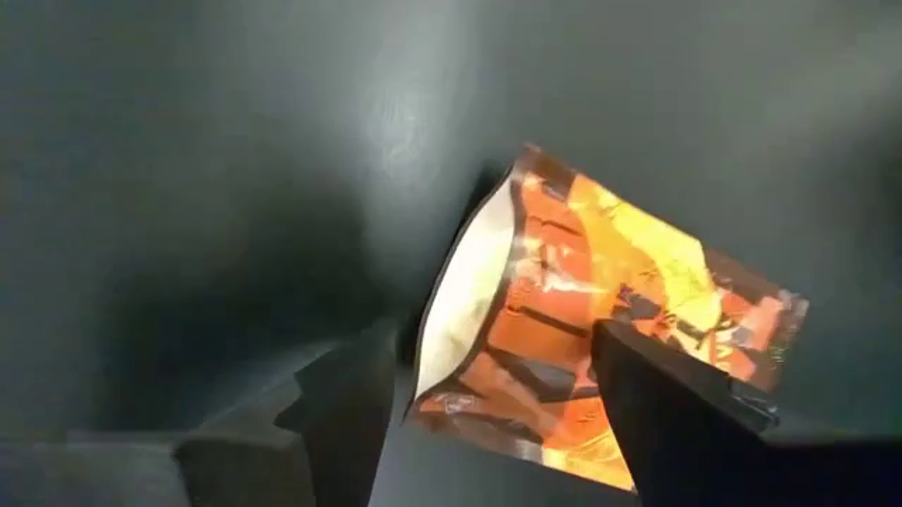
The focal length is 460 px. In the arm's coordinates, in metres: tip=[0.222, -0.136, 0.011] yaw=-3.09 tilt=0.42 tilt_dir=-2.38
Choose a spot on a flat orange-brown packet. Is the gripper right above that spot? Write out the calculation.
Flat orange-brown packet: at (550, 303)
Where the gripper would land: (497, 337)
Gap right in the picture ≈ 0.009 m
Gap up in the picture ≈ 0.009 m
Picture right, in the arm's axes = (cos(yaw), sin(yaw)) = (cos(-3.09), sin(-3.09)) = (-0.999, -0.052)
Picture up, in the arm's axes = (-sin(yaw), cos(yaw)) = (0.052, -0.999)
Move = gap right × picture right + gap up × picture up = 0.009 × (-0.999, -0.052) + 0.009 × (0.052, -0.999) = (-0.009, -0.009) m
Target = tip + move = (0.222, -0.136) + (-0.009, -0.009) = (0.213, -0.145) m
Distance to move = √((-0.009)² + (-0.009)²) = 0.013 m
Lined up (within 0.02 m)? 0.013 < 0.02, so yes
